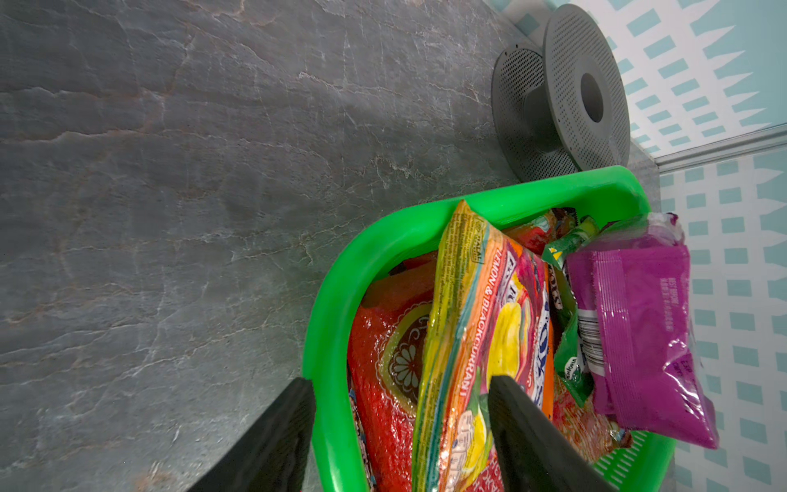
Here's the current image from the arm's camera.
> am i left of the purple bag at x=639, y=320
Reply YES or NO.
YES.
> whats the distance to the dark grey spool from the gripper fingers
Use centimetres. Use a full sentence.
The gap from the gripper tips to the dark grey spool is around 32.3 cm.
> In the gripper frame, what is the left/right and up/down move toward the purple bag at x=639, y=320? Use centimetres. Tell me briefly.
It's 16.9 cm to the right and 4.6 cm down.
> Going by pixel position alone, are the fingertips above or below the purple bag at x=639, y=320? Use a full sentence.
In the camera image, the fingertips are below the purple bag at x=639, y=320.
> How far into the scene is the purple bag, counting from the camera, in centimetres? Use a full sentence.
The distance from the camera to the purple bag comes out to 19.2 cm.
